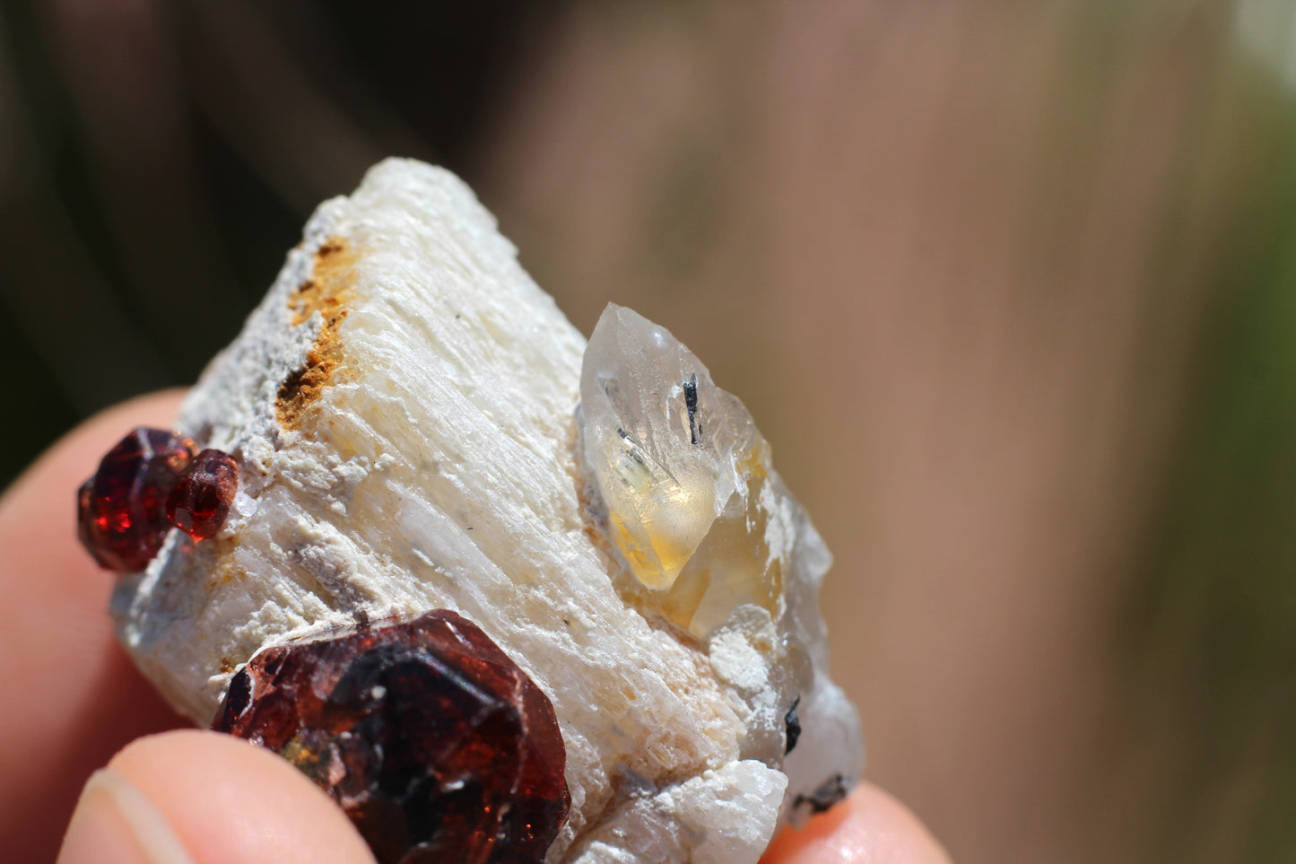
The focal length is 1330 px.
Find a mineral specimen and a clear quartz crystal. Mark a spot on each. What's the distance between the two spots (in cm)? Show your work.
Mineral specimen: pixel (511, 523), depth: about 6.7 cm
Clear quartz crystal: pixel (718, 546), depth: about 7.0 cm
Offset across the image: about 1.1 cm
Depth offset = 7.0 - 6.7 = 0.3 cm
Distance = sqrt(offset across the image^2 + depth offset^2) = sqrt(1.1^2 + 0.3^2) = 1.1 cm
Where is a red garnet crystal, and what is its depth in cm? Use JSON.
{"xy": [131, 498], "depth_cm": 7.2}
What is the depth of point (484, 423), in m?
0.069
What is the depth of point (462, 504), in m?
0.067
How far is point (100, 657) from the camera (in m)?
0.091
